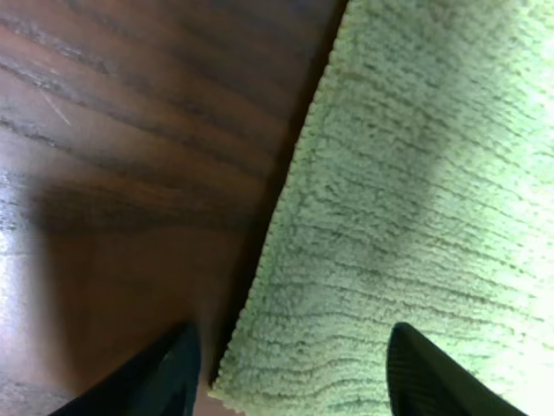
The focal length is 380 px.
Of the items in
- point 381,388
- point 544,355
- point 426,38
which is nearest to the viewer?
point 426,38

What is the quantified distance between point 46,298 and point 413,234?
0.314 ft

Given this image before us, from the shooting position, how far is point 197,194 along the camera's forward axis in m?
0.086

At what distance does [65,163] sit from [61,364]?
48 millimetres

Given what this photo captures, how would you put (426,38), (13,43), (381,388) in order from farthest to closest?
(381,388)
(426,38)
(13,43)

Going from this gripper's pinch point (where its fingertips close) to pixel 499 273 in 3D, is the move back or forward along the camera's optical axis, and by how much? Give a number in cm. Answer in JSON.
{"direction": "forward", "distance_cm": 3.5}

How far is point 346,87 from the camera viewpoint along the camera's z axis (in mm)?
89

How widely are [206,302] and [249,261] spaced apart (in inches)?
0.59

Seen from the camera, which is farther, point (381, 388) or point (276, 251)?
point (381, 388)

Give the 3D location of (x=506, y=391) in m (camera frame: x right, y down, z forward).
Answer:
(0.099, 0.079, 0.156)

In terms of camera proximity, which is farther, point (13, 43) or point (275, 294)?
point (275, 294)

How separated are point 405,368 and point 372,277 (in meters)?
0.034

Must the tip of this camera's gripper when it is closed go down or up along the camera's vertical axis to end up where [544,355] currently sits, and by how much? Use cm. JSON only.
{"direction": "down", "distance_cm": 3.0}

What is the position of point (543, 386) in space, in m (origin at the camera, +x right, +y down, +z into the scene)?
(0.122, 0.082, 0.166)

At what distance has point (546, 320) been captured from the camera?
149 mm

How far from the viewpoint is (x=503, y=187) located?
0.383 feet

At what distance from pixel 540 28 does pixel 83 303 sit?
0.455 ft

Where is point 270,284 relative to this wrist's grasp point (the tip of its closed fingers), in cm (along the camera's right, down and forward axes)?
(-0.4, -1.4, 0.3)

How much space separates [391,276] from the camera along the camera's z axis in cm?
11.3

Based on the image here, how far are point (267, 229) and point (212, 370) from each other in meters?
0.043

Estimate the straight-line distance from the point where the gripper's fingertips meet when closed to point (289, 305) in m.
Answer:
0.010

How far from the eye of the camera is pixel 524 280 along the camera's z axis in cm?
13.6

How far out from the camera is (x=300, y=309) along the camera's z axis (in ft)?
0.341

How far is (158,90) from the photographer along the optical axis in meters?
0.076

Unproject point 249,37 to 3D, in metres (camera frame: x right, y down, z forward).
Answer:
(-0.006, -0.036, 0.078)

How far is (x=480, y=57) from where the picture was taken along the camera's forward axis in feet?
0.324

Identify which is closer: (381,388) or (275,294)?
(275,294)
